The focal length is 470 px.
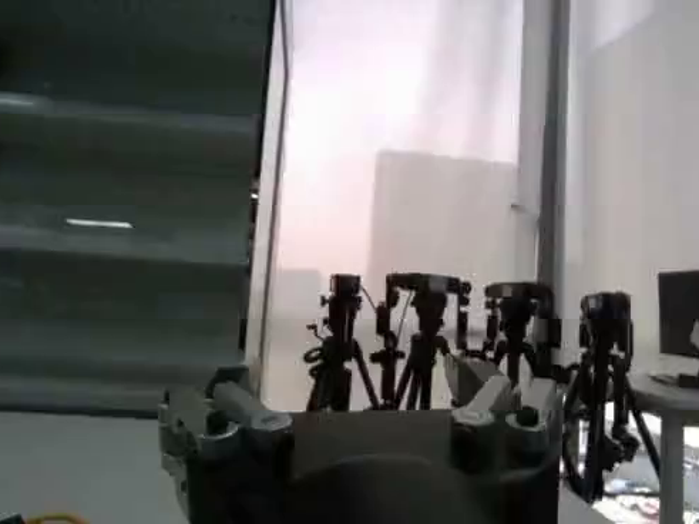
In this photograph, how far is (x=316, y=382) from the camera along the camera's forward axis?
1.32 m

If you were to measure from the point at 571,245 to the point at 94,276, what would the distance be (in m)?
1.73

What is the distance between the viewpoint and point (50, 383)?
45.12 inches

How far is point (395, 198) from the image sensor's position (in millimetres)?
1830

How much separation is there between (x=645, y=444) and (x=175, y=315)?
57.18 inches

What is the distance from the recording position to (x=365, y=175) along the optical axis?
1.82 meters

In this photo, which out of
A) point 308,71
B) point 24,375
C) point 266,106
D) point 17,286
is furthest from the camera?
point 308,71

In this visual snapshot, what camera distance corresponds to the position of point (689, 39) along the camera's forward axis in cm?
199.3

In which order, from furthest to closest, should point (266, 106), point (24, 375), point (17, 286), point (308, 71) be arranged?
point (308, 71)
point (17, 286)
point (24, 375)
point (266, 106)

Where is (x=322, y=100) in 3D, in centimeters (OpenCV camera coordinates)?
(-10.5, -62.2, 183.0)

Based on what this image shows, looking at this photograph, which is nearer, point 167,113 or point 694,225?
point 167,113

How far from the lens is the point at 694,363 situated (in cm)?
179.0

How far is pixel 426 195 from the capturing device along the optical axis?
1.85m

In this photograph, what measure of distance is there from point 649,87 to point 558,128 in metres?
0.48

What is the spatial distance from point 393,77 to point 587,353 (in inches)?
48.37

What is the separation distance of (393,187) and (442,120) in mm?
339

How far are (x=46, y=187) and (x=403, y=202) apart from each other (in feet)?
4.04

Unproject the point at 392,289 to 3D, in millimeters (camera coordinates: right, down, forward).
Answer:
(119, 78, 1328)

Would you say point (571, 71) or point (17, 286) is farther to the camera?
point (571, 71)

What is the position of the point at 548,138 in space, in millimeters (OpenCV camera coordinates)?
(793, -489, 1886)

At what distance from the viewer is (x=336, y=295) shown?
1284 millimetres

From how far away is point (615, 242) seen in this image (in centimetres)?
190.1
